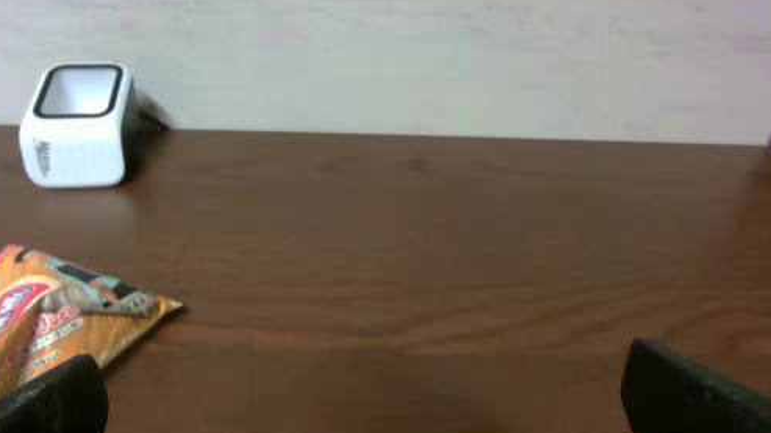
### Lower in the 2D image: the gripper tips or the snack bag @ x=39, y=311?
the gripper tips

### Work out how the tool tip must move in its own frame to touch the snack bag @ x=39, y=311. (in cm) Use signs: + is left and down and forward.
(17.5, 9.6, 15.8)

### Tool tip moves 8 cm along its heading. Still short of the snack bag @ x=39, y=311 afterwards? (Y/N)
Y

